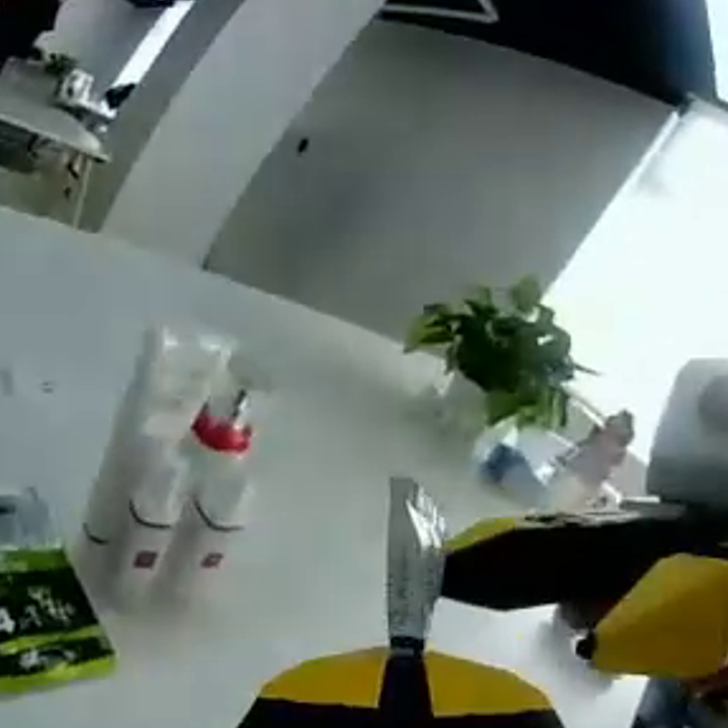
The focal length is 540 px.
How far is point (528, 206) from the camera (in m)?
2.553
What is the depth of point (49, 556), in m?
0.281
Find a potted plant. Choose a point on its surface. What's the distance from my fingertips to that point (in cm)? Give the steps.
Where the fingertips would meet: pixel (400, 617), depth ≈ 12.4 cm
Potted plant: pixel (503, 343), depth ≈ 107.5 cm
Ahead = object depth - fingertip depth = 107.5 - 12.4 = 95.1 cm
Right of the fingertips ≈ 19.0 cm
Down from the fingertips ≈ -18.7 cm
Straight-line distance = √(ahead² + right² + down²) = √(95.1² + 19.0² + (-18.7)²) = 98.8 cm
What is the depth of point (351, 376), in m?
1.087
